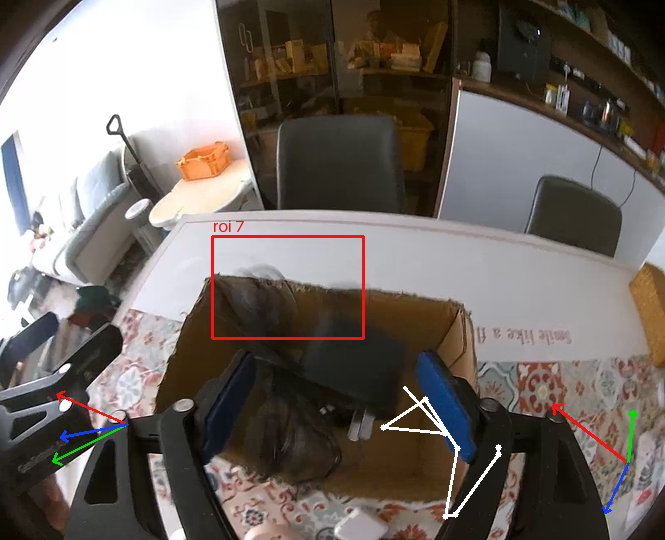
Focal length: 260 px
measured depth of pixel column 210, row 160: 117 cm
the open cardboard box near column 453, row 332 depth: 20 cm
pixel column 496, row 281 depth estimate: 38 cm
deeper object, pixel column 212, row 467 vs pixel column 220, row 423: pixel column 212, row 467
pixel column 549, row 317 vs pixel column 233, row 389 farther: pixel column 549, row 317
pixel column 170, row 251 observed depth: 50 cm
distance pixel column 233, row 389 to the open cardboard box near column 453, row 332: 18 cm
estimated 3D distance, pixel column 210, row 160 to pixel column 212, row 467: 141 cm
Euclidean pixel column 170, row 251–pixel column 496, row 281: 67 cm
